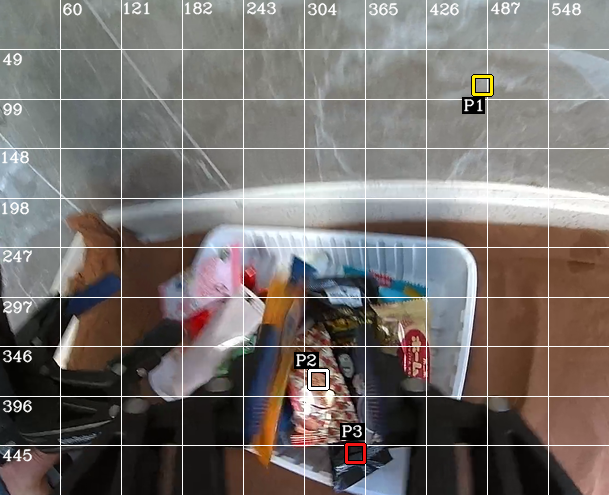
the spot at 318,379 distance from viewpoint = 15.7 centimetres
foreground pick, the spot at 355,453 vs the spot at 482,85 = the spot at 482,85
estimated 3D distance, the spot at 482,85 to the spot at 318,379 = 20.1 centimetres
